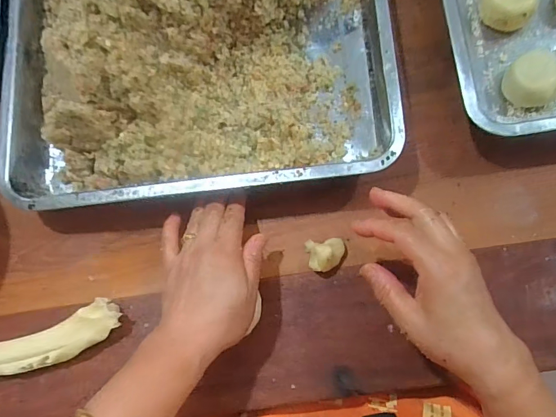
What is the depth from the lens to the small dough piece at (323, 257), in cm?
40.0
